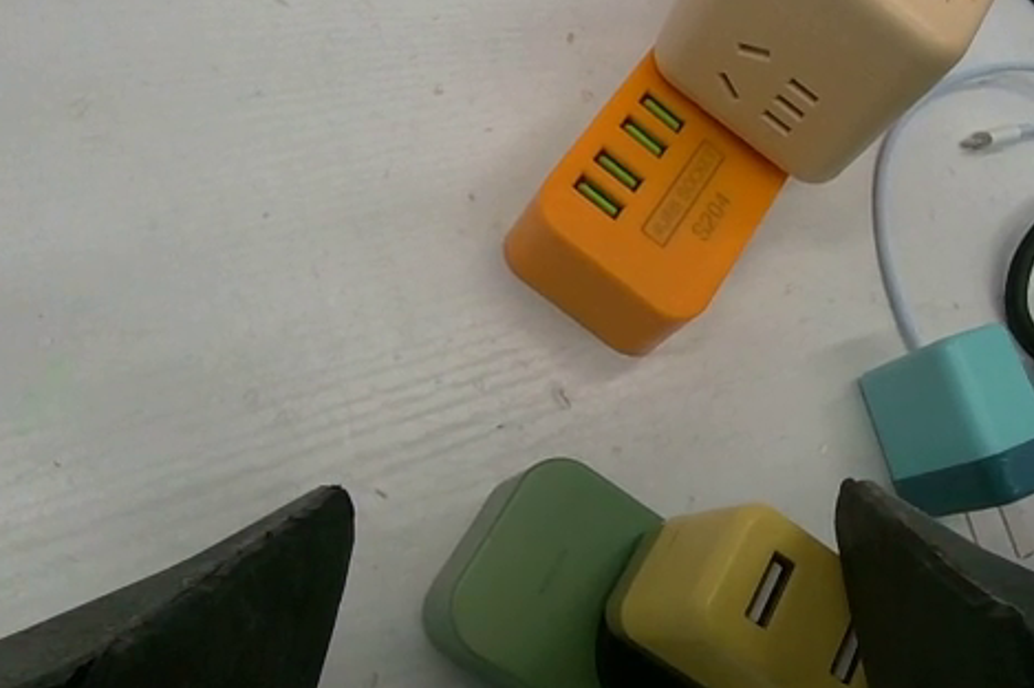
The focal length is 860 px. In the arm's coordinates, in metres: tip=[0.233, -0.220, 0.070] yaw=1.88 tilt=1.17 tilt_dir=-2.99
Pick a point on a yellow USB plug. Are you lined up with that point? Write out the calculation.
Yellow USB plug: at (733, 596)
Spot straight below the gripper: (546, 518)
Offset right in the picture ~ 0.021 m
Offset up in the picture ~ -0.017 m
Picture right, in the arm's axes = (cos(yaw), sin(yaw)) = (cos(1.88), sin(1.88)) = (-0.304, 0.953)
Picture up, in the arm's axes = (-sin(yaw), cos(yaw)) = (-0.953, -0.304)
Move = offset right * picture right + offset up * picture up = 0.021 * (-0.304, 0.953) + (-0.017) * (-0.953, -0.304) = (0.010, 0.025) m
Target = tip + move = (0.233, -0.220) + (0.010, 0.025) = (0.243, -0.195) m
Length of the move = sqrt(0.010**2 + 0.025**2) = 0.027 m
Lined up (within 0.02 m)? 0.027 >= 0.02, so no
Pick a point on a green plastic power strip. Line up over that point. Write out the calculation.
Green plastic power strip: at (512, 607)
Spot straight below the gripper: (546, 518)
Offset right in the picture ~ -0.007 m
Offset up in the picture ~ -0.018 m
Picture right, in the arm's axes = (cos(yaw), sin(yaw)) = (cos(1.88), sin(1.88)) = (-0.304, 0.953)
Picture up, in the arm's axes = (-sin(yaw), cos(yaw)) = (-0.953, -0.304)
Move = offset right * picture right + offset up * picture up = -0.007 * (-0.304, 0.953) + (-0.018) * (-0.953, -0.304) = (0.019, -0.001) m
Target = tip + move = (0.233, -0.220) + (0.019, -0.001) = (0.252, -0.221) m
Length of the move = sqrt(0.019**2 + (-0.001)**2) = 0.019 m
Lined up to begin with (within 0.02 m)? 0.019 < 0.02, so yes
